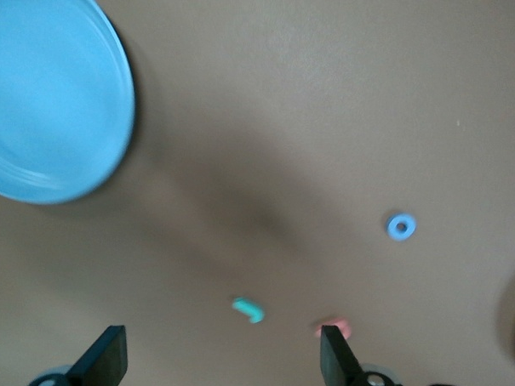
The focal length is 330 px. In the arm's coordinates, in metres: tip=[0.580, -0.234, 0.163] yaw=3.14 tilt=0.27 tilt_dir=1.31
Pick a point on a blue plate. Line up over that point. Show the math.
Blue plate: pixel (47, 93)
Where the gripper would land: (246, 212)
Error right in the picture ~ -0.179 m
Error up in the picture ~ 0.115 m
Picture right, in the arm's axes = (cos(yaw), sin(yaw)) = (cos(3.14), sin(3.14)) = (-1.000, 0.002)
Picture up, in the arm's axes = (-sin(yaw), cos(yaw)) = (-0.002, -1.000)
Move = error right * picture right + error up * picture up = -0.179 * (-1.000, 0.002) + 0.115 * (-0.002, -1.000) = (0.179, -0.115) m
New position = tip + move = (0.580, -0.234) + (0.179, -0.115) = (0.759, -0.349) m
Length of the move = sqrt(0.179**2 + (-0.115)**2) = 0.213 m
Lined up before moving (within 0.02 m)? 0.213 >= 0.02, so no
